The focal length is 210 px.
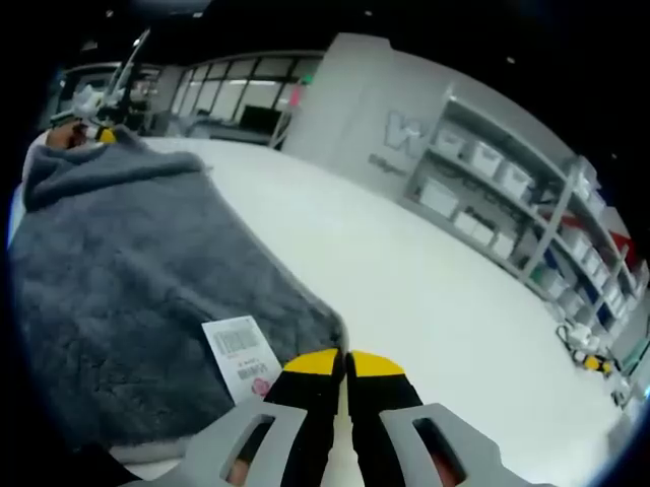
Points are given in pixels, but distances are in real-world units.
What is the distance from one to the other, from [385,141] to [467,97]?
124.2 cm

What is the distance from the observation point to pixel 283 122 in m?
2.294

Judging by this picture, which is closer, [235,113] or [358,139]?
[358,139]

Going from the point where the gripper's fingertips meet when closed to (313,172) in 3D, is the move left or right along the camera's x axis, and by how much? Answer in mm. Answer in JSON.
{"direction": "left", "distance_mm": 98}

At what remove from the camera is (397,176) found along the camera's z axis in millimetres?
2338

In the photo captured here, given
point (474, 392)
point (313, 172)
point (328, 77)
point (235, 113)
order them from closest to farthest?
point (474, 392) < point (313, 172) < point (328, 77) < point (235, 113)

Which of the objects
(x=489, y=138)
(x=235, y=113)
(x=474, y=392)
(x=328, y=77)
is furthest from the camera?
(x=235, y=113)

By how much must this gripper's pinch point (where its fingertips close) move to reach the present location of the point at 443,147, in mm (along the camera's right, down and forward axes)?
(958, -1025, 1530)

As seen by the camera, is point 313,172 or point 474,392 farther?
point 313,172

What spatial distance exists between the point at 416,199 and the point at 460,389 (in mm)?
2102

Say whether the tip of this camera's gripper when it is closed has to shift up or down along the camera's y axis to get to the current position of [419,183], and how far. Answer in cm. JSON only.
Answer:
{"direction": "up", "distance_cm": 81.8}

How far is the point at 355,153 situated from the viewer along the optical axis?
2.403 metres

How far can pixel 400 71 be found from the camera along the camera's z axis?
1.864 metres

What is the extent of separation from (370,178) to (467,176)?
45.88 inches

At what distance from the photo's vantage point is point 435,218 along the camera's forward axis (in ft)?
6.254

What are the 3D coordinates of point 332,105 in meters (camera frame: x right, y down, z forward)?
(-0.074, -1.828, 2.222)

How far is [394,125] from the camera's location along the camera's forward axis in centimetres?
215.7

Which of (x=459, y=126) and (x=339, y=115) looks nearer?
(x=459, y=126)

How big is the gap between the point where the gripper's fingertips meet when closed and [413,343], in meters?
0.063

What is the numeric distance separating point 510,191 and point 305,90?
2.614 metres

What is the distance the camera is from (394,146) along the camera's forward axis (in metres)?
2.243

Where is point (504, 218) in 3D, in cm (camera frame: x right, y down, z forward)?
(194.6, -39.4, 196.4)

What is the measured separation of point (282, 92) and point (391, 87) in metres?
2.049

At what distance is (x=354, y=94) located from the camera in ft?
6.963

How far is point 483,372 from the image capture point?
5.77 inches

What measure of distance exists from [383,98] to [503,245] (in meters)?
2.146

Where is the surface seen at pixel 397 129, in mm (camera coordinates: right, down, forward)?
(690, -1438, 2161)
